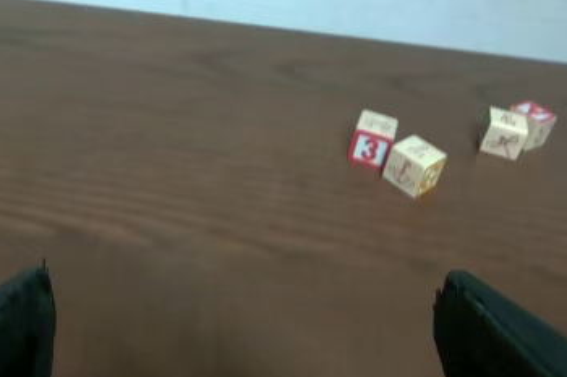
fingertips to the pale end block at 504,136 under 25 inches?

Yes

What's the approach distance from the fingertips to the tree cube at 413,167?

0.251 meters

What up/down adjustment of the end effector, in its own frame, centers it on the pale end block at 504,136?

Down: 0.136 meters

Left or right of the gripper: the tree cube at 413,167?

Right

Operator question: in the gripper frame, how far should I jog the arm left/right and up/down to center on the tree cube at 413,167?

Right: 0.121 meters / down: 0.130 meters

